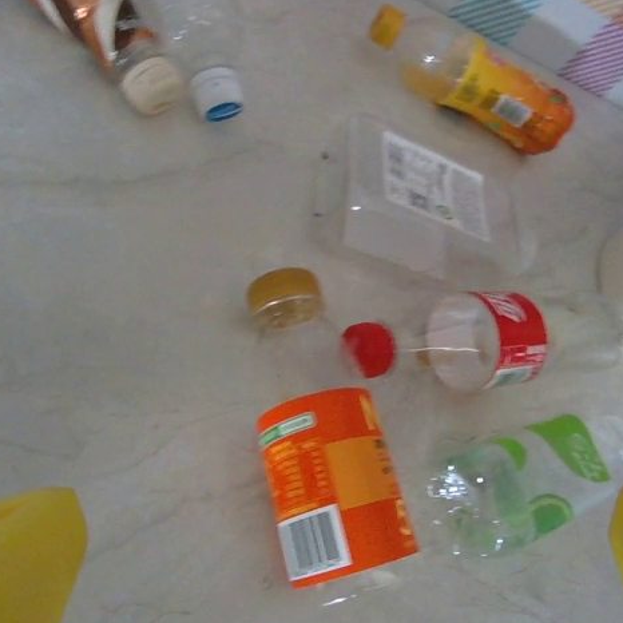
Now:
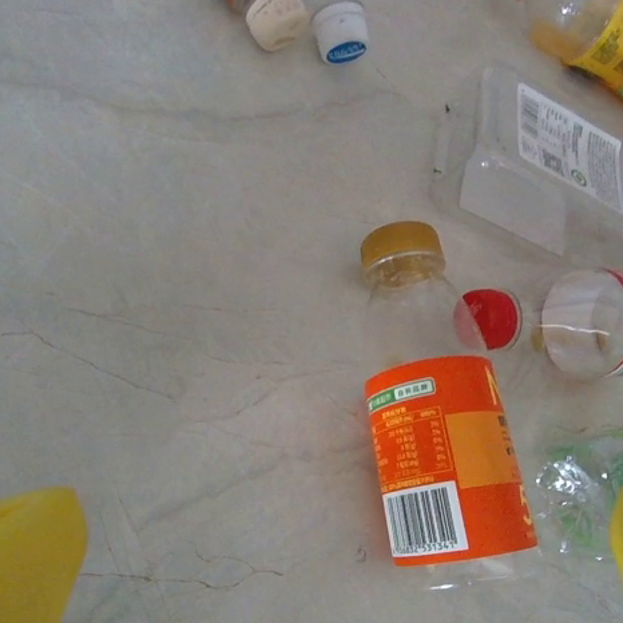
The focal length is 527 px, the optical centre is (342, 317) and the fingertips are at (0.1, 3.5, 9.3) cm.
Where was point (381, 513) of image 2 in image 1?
[278, 541]
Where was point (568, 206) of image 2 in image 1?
[442, 236]
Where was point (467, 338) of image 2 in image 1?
[347, 371]
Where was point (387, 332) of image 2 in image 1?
[275, 372]
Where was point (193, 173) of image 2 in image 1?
[78, 239]
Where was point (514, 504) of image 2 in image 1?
[391, 518]
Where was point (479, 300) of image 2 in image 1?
[357, 334]
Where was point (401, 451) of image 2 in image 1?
[289, 481]
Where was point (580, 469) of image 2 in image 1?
[461, 477]
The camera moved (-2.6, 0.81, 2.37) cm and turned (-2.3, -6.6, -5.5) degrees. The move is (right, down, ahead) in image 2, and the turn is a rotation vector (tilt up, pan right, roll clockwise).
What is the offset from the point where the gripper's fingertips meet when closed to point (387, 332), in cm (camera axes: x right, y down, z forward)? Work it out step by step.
Same point in image 1: (275, 372)
Lens distortion: small
Corrected for the turn = (275, 372) rotated by (2.3, 6.6, 5.5) degrees = (332, 347)
Disparity in x = 332 - 387 = -55 px
Pixels from centre = 332 - 342 = -10 px
Depth = (focal length * move right - pixels from centre * move ahead) / disparity = (527 * (-2.6) - (-10) * 2.37) / (-55) = (-1370.2 - (-23.7)) / (-55) = -1346.5 / (-55) = 24.5 cm
Right of the camera = (x - centre x) * depth / focal length = (387 - 342) * 24.5 / 527 = 2.1 cm
Down from the camera = (y - centre y) * depth / focal length = (332 - 317) * 24.5 / 527 = 0.7 cm
Offset = (right, down, depth) - fingertips = (2.1, 0.7, 24.5) - (0.1, 3.5, 9.3) = (2.0, -2.8, 15.2) cm
Would the fingertips close on that exact spot? no
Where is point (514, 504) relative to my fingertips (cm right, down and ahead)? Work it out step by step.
Same point in image 1: (391, 518)
Lens distortion: small
Corrected for the turn = (391, 518) rotated by (2.3, 6.6, 5.5) degrees = (433, 504)
Disparity in x = 433 - 514 = -81 px
Pixels from centre = 433 - 342 = 91 px
Depth = (focal length * move right - pixels from centre * move ahead) / disparity = (527 * (-2.6) - 91 * 2.37) / (-81) = (-1370.2 - 215.67) / (-81) = -1585.87 / (-81) = 19.6 cm
Right of the camera = (x - centre x) * depth / focal length = (514 - 342) * 19.6 / 527 = 6.4 cm
Down from the camera = (y - centre y) * depth / focal length = (504 - 317) * 19.6 / 527 = 7.0 cm
Offset = (right, down, depth) - fingertips = (6.4, 7.0, 19.6) - (0.1, 3.5, 9.3) = (6.3, 3.5, 10.3) cm
Would the fingertips close on that exact spot? no
